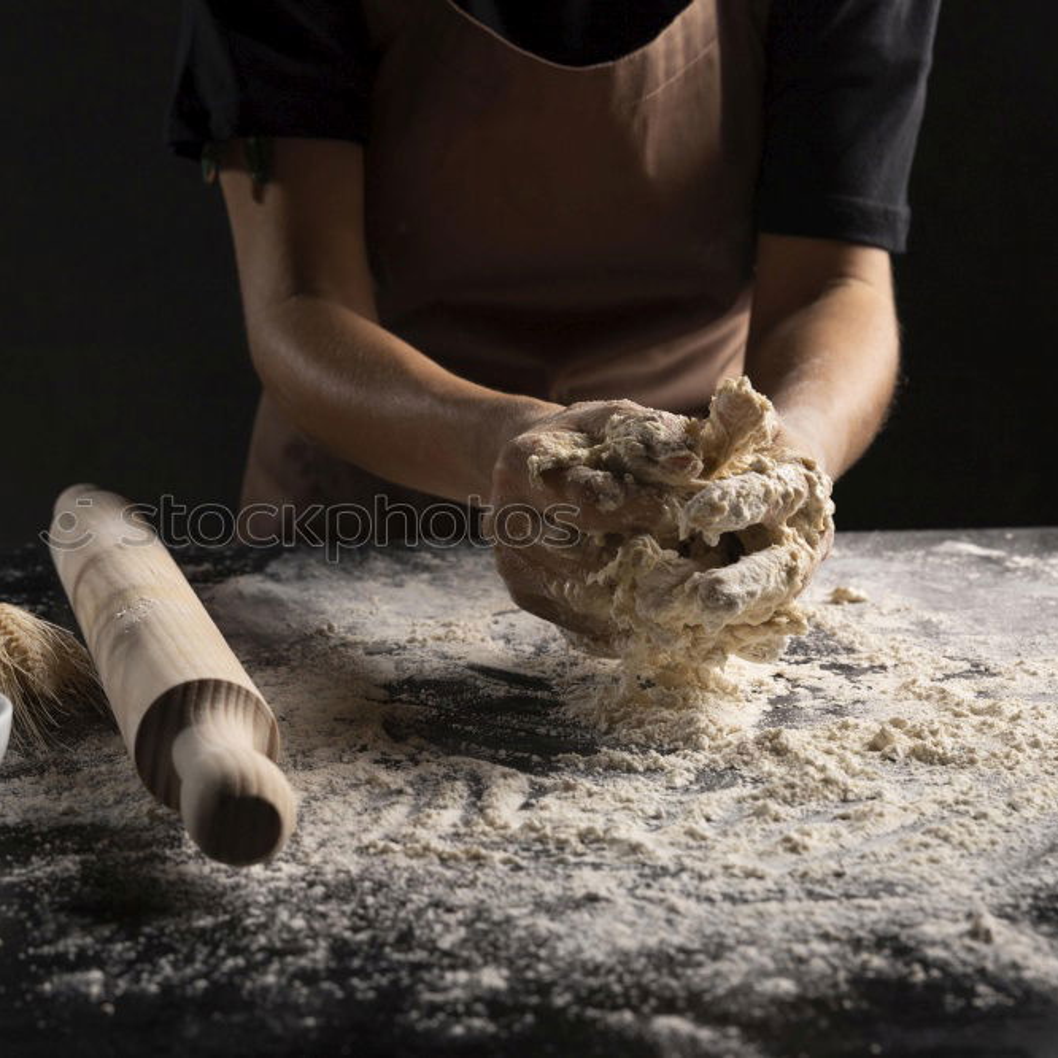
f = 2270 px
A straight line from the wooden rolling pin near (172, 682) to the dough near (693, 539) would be 25.3 cm long.
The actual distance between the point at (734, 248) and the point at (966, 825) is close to 57.6 cm.
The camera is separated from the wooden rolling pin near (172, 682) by 89.5 cm.
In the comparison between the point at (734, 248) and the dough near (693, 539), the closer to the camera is the dough near (693, 539).
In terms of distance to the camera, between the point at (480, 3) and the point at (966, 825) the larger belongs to the point at (480, 3).
